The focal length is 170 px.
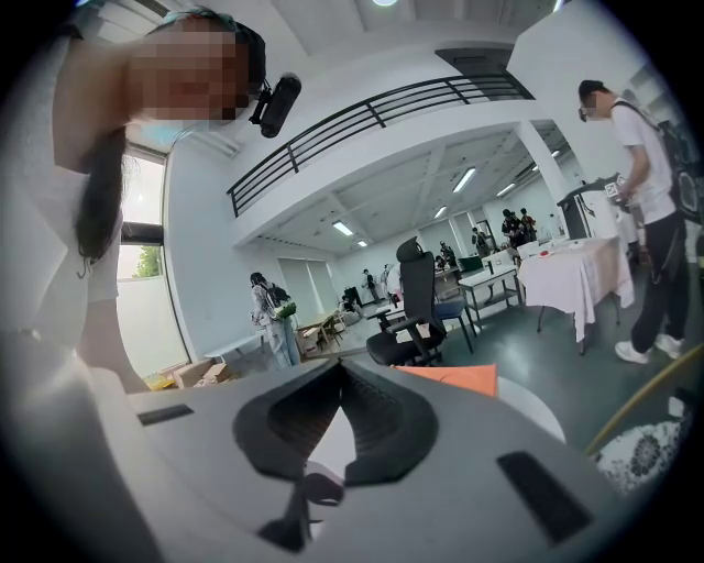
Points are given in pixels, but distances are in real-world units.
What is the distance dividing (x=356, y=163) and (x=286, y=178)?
125.7 cm

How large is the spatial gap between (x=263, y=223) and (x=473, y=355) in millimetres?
3135

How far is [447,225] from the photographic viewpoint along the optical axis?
436.7cm

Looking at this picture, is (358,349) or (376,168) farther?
(358,349)

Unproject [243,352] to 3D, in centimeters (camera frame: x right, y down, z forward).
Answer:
(-135.2, 92.5, 181.8)

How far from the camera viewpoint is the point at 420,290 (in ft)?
3.797

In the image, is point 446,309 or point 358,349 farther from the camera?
point 358,349

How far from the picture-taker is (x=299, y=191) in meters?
2.162

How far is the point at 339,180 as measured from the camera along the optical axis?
2.045m

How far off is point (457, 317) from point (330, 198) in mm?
2467

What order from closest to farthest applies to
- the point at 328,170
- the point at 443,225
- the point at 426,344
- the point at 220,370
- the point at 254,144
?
1. the point at 426,344
2. the point at 220,370
3. the point at 328,170
4. the point at 254,144
5. the point at 443,225

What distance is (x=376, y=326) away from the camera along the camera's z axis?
3632mm

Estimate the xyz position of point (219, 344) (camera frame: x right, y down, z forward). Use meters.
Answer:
(-1.783, 0.887, 1.853)

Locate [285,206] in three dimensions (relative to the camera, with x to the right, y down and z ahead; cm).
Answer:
(-94.4, -109.2, 224.3)

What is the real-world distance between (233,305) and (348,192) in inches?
107.73

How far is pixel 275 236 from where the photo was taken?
11.549 feet

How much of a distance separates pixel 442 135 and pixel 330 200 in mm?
1943

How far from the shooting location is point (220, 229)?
2399 millimetres

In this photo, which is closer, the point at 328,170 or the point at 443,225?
the point at 328,170

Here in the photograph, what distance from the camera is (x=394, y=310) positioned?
1889 millimetres

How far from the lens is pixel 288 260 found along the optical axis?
416.5 cm

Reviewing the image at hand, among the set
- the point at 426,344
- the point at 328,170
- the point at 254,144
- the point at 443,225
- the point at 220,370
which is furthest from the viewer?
the point at 443,225

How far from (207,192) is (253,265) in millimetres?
1621
